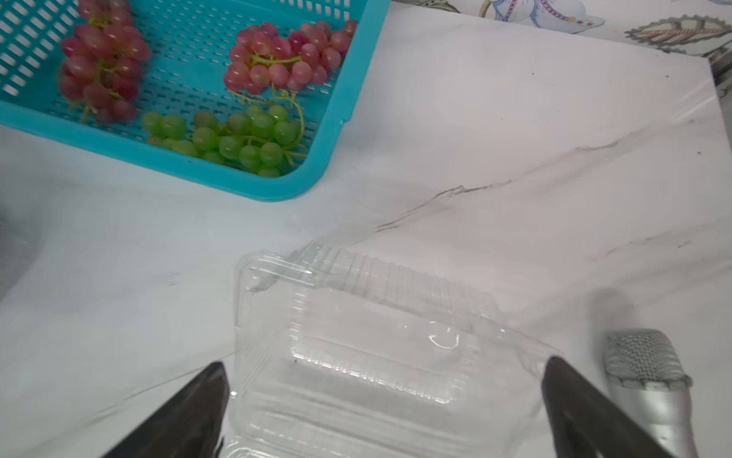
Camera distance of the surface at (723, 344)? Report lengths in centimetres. 26.3 cm
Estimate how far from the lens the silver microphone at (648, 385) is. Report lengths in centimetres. 22.1 cm
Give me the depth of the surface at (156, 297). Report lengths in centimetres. 26.7 cm
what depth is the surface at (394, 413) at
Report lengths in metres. 0.246 m
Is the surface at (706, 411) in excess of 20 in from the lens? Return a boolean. false
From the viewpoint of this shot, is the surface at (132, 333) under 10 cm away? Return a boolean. false
